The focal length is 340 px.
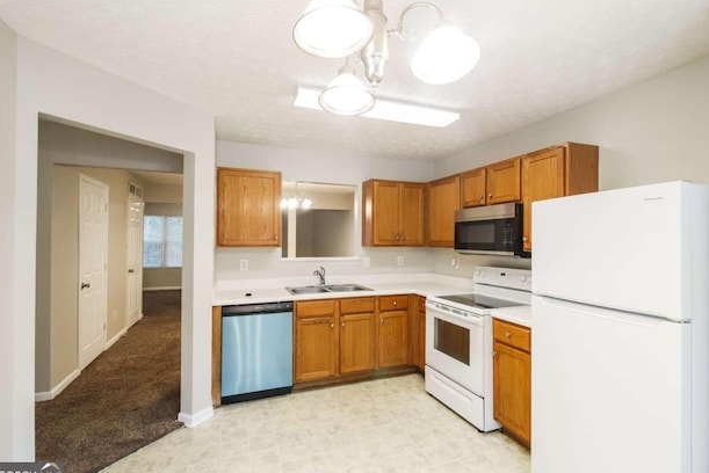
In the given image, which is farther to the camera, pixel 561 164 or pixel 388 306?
pixel 388 306

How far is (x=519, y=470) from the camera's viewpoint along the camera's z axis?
2116 millimetres

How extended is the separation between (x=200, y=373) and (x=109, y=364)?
6.14 feet

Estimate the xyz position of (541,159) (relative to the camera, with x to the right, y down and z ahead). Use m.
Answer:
(1.37, -0.57, 2.50)

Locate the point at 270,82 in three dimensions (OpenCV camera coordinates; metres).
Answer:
(-0.54, -1.00, 2.26)

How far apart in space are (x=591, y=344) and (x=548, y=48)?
5.07 feet

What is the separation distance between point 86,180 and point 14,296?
2.38m

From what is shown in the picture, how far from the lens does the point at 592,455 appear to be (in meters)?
1.65

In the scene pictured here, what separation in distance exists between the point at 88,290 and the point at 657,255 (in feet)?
15.8

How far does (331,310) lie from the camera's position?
3.31 metres

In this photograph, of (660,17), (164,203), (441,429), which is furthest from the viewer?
(164,203)

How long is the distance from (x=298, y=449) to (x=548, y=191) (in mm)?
2512

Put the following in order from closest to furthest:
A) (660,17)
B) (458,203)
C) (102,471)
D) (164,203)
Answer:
1. (660,17)
2. (102,471)
3. (458,203)
4. (164,203)

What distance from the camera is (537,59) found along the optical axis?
1924 millimetres

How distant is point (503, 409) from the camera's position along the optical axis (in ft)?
8.01

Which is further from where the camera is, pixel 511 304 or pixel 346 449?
pixel 511 304

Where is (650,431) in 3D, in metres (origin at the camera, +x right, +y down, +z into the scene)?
(1.25, 0.83, 1.42)

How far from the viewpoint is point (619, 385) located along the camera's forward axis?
153cm

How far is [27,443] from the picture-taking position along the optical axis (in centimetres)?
183

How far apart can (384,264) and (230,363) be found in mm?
2059

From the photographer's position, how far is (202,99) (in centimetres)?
254

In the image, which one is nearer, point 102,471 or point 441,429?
point 102,471

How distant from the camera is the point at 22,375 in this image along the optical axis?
1.79 metres
